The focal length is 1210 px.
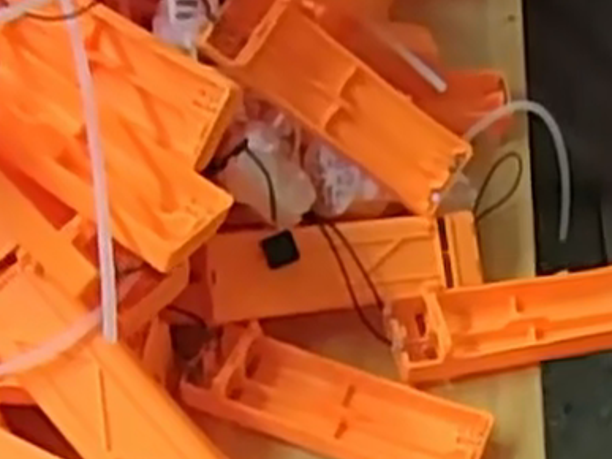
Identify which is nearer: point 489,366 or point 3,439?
point 3,439

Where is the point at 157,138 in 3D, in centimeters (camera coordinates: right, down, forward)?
(-4.8, -2.9, 39.9)

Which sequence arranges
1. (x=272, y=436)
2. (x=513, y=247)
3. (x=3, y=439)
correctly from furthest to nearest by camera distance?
(x=513, y=247) → (x=272, y=436) → (x=3, y=439)

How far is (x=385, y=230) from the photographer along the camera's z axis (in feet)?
1.511

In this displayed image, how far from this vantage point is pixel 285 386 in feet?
1.468

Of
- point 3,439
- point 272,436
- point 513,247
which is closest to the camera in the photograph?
point 3,439

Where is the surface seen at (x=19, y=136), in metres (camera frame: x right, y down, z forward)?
(-0.088, -0.029, 0.385)

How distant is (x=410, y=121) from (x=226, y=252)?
0.091 metres

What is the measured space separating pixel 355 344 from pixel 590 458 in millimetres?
875

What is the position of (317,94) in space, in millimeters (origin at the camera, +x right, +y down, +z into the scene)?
(4, -51, 462)

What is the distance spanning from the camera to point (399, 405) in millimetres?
437

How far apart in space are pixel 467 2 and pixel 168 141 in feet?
0.941

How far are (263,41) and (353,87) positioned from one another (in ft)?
0.139

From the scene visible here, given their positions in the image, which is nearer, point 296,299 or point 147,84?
point 147,84

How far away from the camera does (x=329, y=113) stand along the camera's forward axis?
18.30 inches

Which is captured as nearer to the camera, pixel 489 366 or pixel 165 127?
pixel 165 127

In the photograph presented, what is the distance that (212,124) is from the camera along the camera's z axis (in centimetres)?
39.1

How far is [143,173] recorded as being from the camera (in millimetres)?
394

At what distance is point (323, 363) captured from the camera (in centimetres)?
44.8

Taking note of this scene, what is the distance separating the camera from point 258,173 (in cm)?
44.4

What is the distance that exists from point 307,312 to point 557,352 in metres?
0.097

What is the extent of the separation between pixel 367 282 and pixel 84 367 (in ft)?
0.375

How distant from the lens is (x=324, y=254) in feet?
1.461
